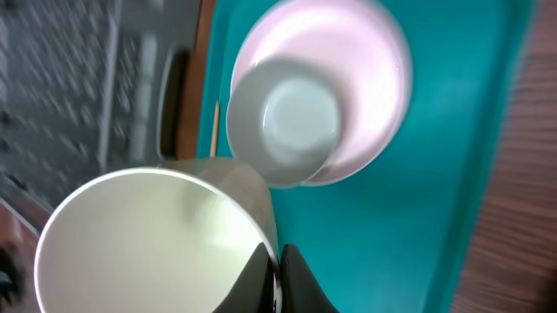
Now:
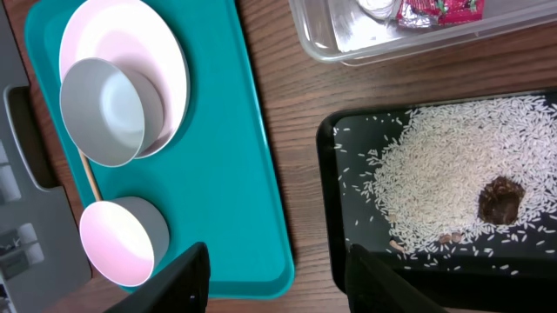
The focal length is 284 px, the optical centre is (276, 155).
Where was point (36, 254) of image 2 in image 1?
hidden
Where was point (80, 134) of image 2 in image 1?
[238, 127]
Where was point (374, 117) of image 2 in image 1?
out of view
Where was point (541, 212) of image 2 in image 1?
out of view
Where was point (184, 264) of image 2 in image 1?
on the gripper
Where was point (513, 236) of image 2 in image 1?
out of view
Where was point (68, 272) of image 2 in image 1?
hidden
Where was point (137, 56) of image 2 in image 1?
[337, 67]
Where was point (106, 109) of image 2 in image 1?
[270, 108]
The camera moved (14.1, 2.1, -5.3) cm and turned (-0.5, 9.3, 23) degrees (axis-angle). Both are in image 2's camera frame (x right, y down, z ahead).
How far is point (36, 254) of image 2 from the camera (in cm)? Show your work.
Same point in image 1: hidden, so can't triangulate
Depth by eye ~ 39.6 cm
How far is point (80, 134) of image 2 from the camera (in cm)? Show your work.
Same point in image 1: (238, 127)
Lens distortion: small
With the camera's turn undone = (238, 127) rotated by (0.5, -9.3, -23) degrees = (182, 151)
Disparity in x = 182 - 80 = 102 px
Pixels from centre = 182 - 276 = -94 px
Depth = (focal length * move right - pixels from centre * move ahead) / disparity = (284 * 14.1 - (-94) * (-5.3)) / 102 = (4004.4 - 498.2) / 102 = 3506.2 / 102 = 34.4 cm
